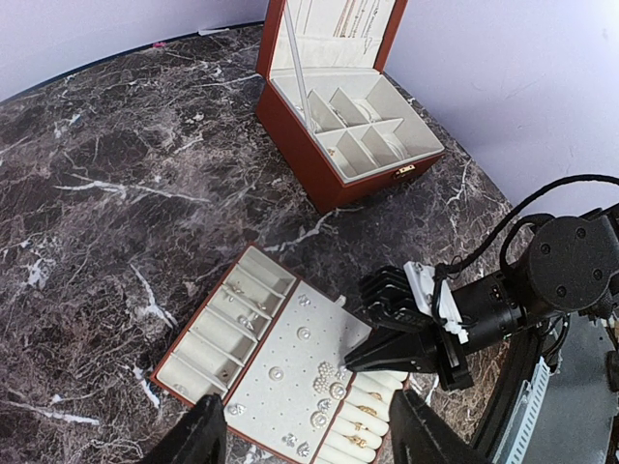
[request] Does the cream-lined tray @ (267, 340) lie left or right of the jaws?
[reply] Left, judging by the image.
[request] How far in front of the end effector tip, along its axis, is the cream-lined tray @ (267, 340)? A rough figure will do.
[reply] Estimated 6 inches.
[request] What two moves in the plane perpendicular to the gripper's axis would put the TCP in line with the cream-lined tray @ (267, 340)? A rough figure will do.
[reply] It's 1 inch to the left and 4 inches down in the gripper's frame.
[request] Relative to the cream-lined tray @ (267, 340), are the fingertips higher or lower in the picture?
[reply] The fingertips are lower in the picture.
